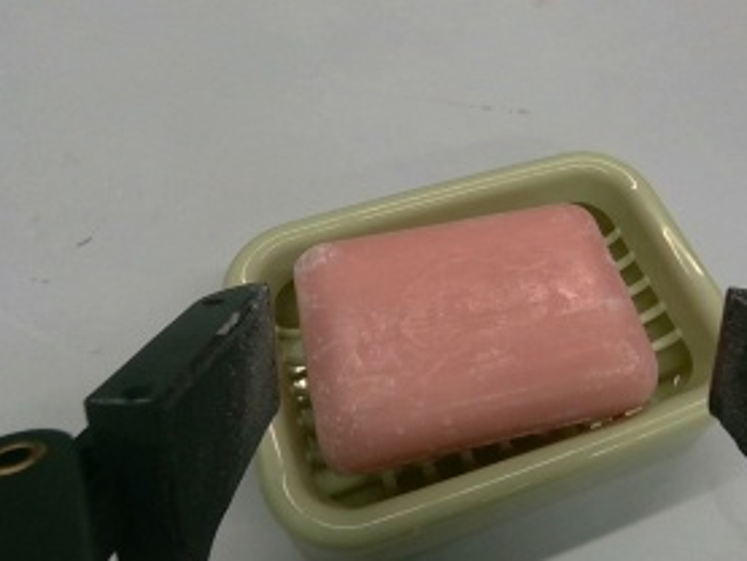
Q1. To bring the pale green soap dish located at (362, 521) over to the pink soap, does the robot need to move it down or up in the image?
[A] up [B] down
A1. [A]

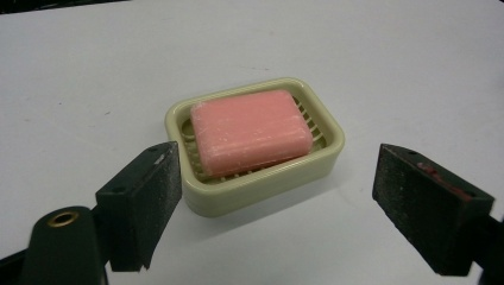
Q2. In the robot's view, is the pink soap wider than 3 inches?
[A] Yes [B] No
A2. [B]

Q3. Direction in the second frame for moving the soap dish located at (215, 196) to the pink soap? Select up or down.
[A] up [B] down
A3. [A]

